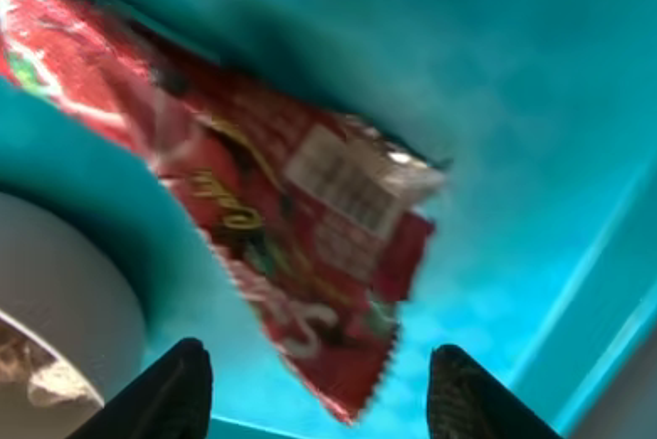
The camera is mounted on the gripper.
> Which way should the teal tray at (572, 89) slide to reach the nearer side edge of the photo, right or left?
right
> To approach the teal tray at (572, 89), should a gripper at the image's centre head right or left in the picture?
right
